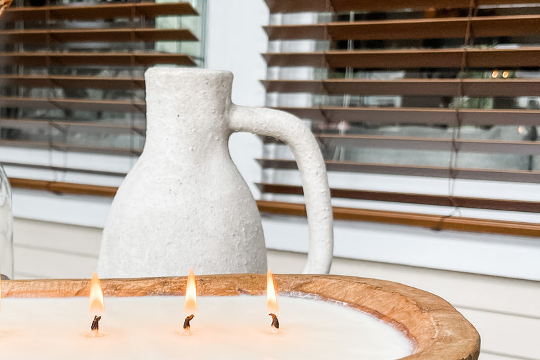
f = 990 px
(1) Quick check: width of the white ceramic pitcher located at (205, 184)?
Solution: Around 0.19 meters.
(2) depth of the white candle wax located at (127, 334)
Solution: Around 0.63 meters.
